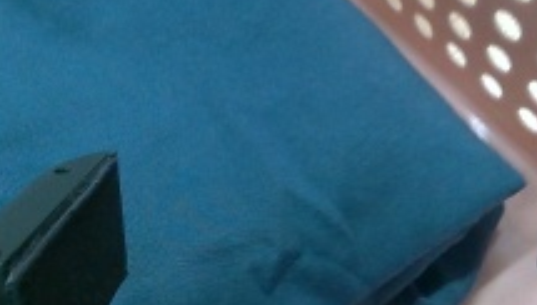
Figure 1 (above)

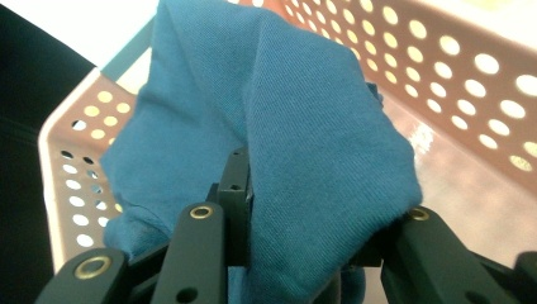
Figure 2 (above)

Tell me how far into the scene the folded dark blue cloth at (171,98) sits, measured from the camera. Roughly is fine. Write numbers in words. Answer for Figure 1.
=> Sixteen centimetres.
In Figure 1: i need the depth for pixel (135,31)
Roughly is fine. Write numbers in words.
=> Seventeen centimetres.
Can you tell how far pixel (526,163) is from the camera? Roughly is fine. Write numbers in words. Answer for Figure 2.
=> Twelve centimetres.
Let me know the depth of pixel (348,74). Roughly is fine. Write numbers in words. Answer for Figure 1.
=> Fourteen centimetres.
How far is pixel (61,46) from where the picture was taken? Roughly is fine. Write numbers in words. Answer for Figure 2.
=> One hundred two centimetres.
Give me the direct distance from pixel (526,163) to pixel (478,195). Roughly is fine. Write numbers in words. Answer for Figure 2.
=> Three centimetres.
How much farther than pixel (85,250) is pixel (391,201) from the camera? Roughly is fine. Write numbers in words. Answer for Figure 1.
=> Five centimetres.
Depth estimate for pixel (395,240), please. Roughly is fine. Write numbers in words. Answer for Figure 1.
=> Thirteen centimetres.
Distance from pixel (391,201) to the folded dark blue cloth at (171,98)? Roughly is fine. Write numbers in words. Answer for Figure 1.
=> Seven centimetres.
